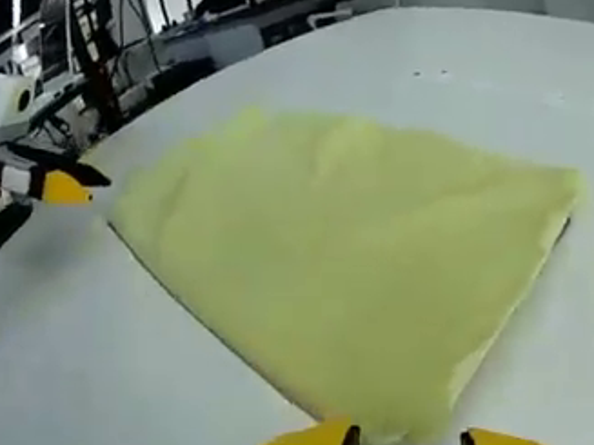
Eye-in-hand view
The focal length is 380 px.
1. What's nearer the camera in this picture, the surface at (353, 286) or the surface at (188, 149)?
the surface at (353, 286)
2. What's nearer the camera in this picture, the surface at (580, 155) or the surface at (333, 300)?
the surface at (333, 300)
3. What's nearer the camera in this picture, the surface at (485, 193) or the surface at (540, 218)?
the surface at (540, 218)
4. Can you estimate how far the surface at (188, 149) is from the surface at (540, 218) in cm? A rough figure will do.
36 centimeters
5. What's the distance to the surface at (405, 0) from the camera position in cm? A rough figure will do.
225 centimeters
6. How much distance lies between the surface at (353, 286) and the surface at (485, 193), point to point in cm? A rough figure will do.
10 centimeters
